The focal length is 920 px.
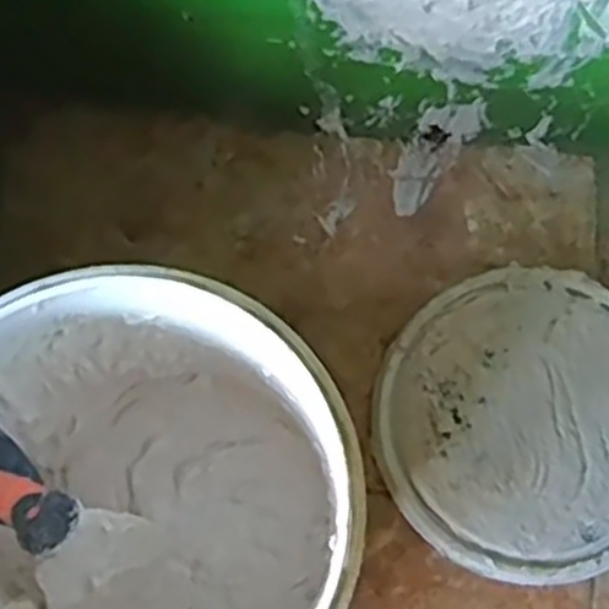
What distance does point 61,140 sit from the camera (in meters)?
0.57

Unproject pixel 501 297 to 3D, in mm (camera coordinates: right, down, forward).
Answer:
(116, -4, 541)

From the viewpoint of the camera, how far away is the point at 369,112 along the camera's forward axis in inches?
22.64

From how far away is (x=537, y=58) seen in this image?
0.51 metres

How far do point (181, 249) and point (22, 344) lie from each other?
0.605ft

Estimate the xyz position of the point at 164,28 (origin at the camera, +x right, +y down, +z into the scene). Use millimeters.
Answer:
(-79, -155, 525)

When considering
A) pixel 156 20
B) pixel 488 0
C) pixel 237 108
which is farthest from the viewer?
pixel 237 108

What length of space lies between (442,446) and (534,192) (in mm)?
172

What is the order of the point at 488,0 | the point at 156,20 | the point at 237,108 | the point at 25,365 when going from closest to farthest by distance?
1. the point at 25,365
2. the point at 488,0
3. the point at 156,20
4. the point at 237,108

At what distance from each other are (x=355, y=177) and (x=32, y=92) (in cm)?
20.5

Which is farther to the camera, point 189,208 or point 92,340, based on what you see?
point 189,208

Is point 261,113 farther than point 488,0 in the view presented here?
Yes

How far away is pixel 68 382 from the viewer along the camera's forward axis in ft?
1.52

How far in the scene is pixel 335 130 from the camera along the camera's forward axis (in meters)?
0.58

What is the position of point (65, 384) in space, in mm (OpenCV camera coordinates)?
(-121, 40, 463)

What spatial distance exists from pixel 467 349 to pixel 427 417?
47mm

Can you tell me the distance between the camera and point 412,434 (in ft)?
1.70

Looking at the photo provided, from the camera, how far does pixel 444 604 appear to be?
0.51 m

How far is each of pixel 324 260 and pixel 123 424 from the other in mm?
154

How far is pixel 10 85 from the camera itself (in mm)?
569

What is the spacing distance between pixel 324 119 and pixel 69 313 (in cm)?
25.2

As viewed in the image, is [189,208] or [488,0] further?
[189,208]

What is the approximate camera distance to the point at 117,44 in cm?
54.3
